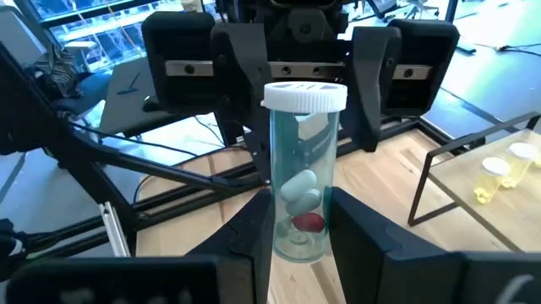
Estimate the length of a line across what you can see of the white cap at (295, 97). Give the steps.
Actual size: about 2.6 cm
Opposite edges: (265, 97), (347, 97)
Apparent size = 347 - 265 = 82 px
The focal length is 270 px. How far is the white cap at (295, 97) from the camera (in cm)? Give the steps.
Depth = focal length * actual size / apparent size = 270 * 2.6 / 82 = 8.6 cm
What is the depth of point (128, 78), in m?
1.107
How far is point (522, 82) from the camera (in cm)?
224.8
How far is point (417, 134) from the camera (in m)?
0.698
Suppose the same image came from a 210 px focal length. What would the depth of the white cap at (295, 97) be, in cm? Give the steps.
Depth = focal length * actual size / apparent size = 210 * 2.6 / 82 = 6.7 cm
